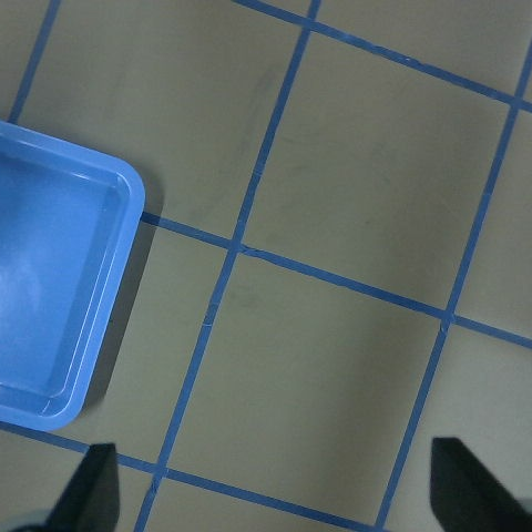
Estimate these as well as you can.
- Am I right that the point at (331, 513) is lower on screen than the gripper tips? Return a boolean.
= True
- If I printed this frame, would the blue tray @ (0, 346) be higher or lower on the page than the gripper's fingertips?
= Higher
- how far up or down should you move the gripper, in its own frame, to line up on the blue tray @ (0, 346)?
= Down 2.4 inches
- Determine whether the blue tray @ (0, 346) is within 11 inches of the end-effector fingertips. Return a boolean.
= False
